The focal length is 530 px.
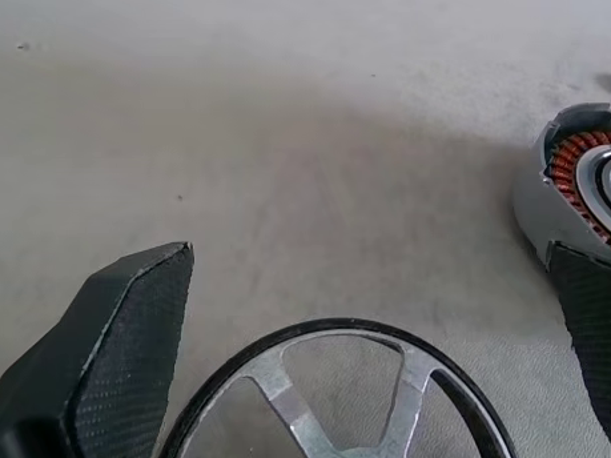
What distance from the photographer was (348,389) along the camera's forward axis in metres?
0.14

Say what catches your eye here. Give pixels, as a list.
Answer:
- spoked rotor (346, 436)

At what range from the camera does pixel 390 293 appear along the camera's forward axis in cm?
16.5

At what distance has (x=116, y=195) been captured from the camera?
17.1 cm

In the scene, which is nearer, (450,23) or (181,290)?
(181,290)

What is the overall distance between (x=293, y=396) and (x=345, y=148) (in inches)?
4.81

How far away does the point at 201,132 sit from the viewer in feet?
0.64

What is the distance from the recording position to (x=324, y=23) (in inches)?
10.13

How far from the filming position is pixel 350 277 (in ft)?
0.55

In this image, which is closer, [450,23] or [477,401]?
[477,401]

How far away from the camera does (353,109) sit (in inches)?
8.64

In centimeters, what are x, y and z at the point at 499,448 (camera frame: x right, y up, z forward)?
(4.2, -4.7, 11.4)

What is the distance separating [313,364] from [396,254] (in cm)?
4.9

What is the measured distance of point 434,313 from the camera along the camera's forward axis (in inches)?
6.42

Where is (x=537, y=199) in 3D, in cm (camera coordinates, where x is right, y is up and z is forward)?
(7.6, 1.0, 17.0)

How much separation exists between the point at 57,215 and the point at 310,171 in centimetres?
8.6

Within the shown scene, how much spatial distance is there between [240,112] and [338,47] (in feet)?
0.23

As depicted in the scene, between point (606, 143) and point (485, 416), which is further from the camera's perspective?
point (606, 143)
